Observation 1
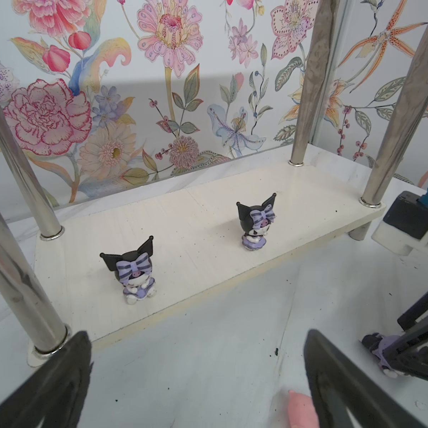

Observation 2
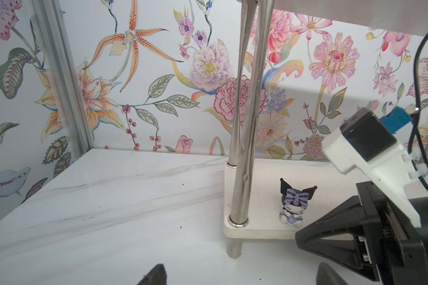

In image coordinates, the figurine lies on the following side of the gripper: right.
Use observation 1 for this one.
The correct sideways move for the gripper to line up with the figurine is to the left.
